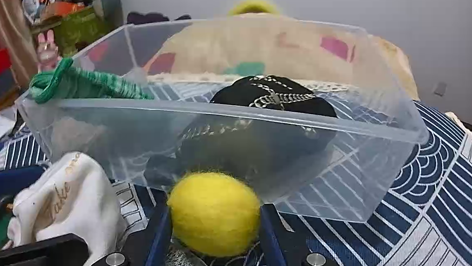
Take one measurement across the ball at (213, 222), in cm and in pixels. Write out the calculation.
True size ≈ 4.1 cm
Opposite edges: (213, 172), (213, 256)
Size in pixels = 256 - 172 = 84 px
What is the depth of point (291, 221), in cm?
14.0
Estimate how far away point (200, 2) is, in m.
1.357
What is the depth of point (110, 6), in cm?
135.2
